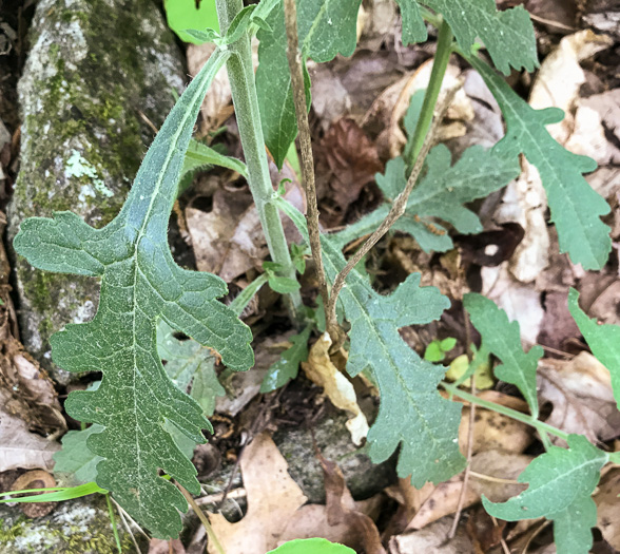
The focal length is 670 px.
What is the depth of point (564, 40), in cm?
35.1
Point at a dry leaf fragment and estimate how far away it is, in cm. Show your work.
Position in the image: (335, 386)
Edges: (312, 345), (364, 438)
Size in the image = √((364 − 312)² + (438 − 345)²) = 107 px
Physical size ≈ 4.5 cm
Depth = focal length × physical size / size in the image = 670 × 4.5 / 107 = 28.2 cm
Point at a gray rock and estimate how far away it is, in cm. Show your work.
Position in the image: (333, 452)
Edges: (273, 437), (392, 482)
Size in the image = √((392 − 273)² + (482 − 437)²) = 127 px
Physical size ≈ 5.5 cm
Depth = focal length × physical size / size in the image = 670 × 5.5 / 127 = 29.0 cm
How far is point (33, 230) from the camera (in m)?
0.206
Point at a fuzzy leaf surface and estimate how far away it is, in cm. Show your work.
Position in the image: (136, 321)
Edges: (140, 519), (216, 51)
Size in the image = √((216 − 140)² + (519 − 51)²) = 474 px
Physical size ≈ 14.8 cm
Depth = focal length × physical size / size in the image = 670 × 14.8 / 474 = 20.9 cm
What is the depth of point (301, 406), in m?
0.298
